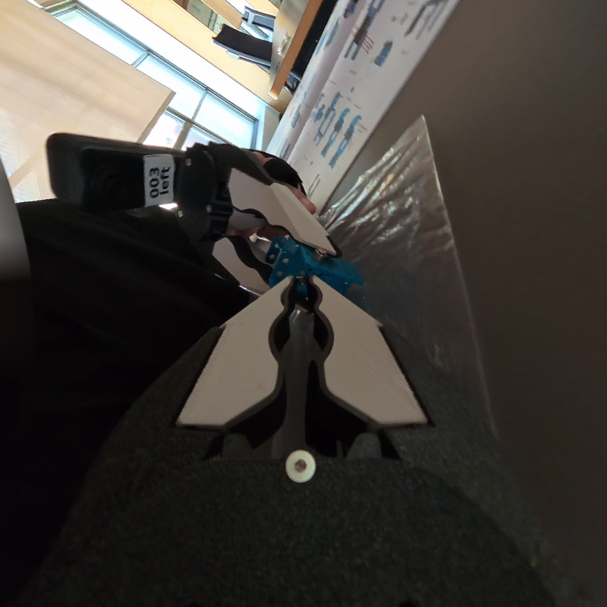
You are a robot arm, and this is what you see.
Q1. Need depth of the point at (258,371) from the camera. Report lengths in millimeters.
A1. 77 millimeters

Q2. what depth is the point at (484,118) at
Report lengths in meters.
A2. 0.134 meters

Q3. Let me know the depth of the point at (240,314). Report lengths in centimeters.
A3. 10.2 centimeters

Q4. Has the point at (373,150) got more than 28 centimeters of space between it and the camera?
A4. no

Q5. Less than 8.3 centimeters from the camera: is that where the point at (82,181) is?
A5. no

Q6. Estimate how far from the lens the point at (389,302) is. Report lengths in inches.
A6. 6.1 inches

